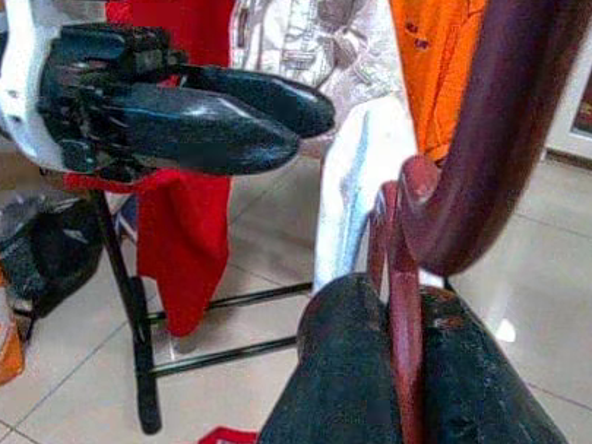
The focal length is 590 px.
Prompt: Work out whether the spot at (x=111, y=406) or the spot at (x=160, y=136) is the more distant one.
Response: spot at (x=111, y=406)

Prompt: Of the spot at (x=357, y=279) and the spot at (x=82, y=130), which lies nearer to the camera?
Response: spot at (x=357, y=279)

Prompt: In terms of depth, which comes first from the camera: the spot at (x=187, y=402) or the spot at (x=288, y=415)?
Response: spot at (x=288, y=415)

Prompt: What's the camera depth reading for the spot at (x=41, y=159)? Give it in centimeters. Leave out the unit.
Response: 23.8

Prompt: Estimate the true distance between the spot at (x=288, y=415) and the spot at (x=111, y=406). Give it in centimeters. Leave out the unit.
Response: 115.7

